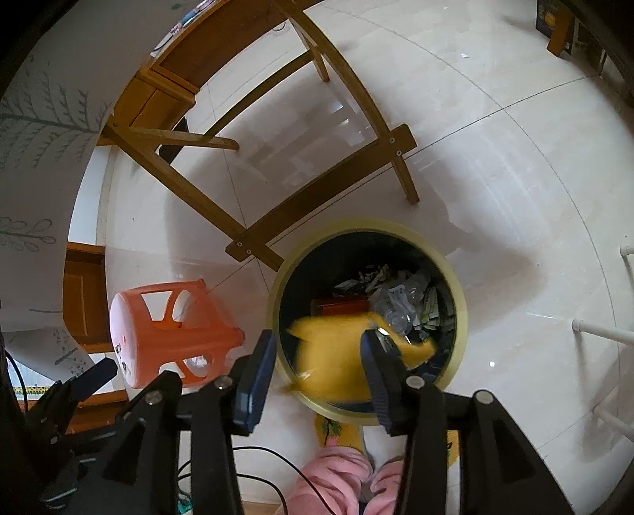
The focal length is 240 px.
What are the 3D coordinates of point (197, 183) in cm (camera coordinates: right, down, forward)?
(-46.3, -34.3, 80.6)

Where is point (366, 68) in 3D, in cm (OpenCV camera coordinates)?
(14.8, -62.3, 53.4)

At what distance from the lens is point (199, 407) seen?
6.6 cm

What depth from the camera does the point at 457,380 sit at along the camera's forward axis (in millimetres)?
398

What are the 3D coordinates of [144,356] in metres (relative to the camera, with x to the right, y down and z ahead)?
(-0.377, 0.182, 0.403)

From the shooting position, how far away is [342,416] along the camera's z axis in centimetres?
24.7

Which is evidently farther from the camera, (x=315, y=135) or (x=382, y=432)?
(x=315, y=135)

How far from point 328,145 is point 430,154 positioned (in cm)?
26.3

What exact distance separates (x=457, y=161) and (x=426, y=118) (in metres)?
0.141

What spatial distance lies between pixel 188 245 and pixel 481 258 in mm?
893

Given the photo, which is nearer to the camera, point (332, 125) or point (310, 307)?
point (310, 307)

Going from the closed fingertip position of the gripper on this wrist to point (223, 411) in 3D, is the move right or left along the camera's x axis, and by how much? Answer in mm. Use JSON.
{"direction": "left", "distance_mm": 34}

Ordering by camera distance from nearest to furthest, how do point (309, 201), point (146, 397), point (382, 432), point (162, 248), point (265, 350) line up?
point (146, 397) → point (265, 350) → point (309, 201) → point (382, 432) → point (162, 248)

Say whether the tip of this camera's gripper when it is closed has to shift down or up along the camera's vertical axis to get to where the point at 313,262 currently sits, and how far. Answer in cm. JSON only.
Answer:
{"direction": "up", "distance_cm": 4.9}

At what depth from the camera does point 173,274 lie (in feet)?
2.745

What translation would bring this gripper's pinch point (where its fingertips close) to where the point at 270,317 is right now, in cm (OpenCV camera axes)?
(-6.1, 2.1, 17.4)

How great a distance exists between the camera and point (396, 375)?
86 millimetres

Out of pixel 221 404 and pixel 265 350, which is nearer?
pixel 221 404

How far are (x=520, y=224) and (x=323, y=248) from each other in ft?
1.380

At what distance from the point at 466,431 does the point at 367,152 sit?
1.273ft

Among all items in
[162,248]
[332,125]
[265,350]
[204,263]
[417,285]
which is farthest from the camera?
[162,248]

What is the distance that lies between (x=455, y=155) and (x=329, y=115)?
0.361m

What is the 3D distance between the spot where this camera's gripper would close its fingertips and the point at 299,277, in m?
0.199

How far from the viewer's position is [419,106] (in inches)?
18.35

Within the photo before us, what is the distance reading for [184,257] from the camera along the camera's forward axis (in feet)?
2.638

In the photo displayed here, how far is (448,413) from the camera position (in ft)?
0.218

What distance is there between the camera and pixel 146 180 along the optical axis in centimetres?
109.9
